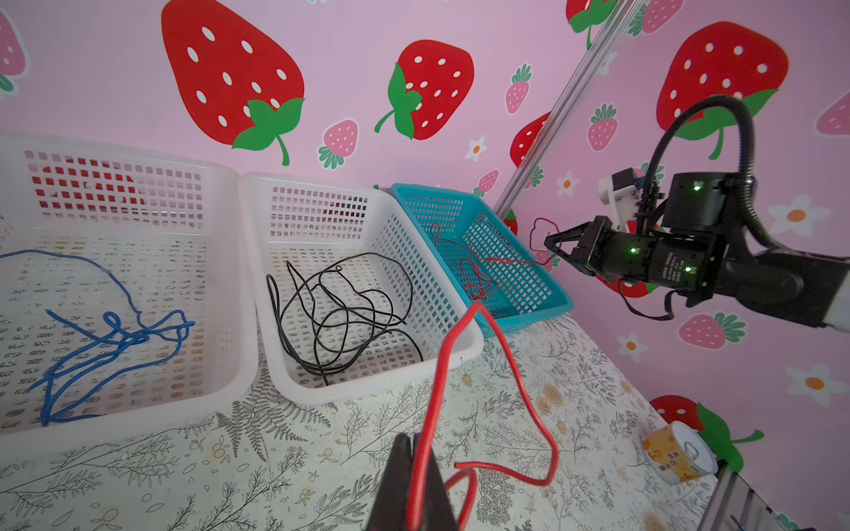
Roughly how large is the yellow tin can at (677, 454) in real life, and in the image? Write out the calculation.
Physical span: about 9.5 cm
Opposite edges: (652, 467), (704, 442)
Span in pixels = sqrt((704 - 652)^2 + (467 - 442)^2) = 58 px
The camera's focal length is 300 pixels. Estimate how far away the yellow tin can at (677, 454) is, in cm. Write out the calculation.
Depth = focal length * physical span / span in pixels = 300 * 9.5 / 58 = 49.1 cm
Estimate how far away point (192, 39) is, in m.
0.38
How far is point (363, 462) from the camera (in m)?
0.34
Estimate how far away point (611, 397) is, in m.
0.58
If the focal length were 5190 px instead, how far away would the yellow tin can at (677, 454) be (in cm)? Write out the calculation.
Depth = focal length * physical span / span in pixels = 5190 * 9.5 / 58 = 850.1 cm
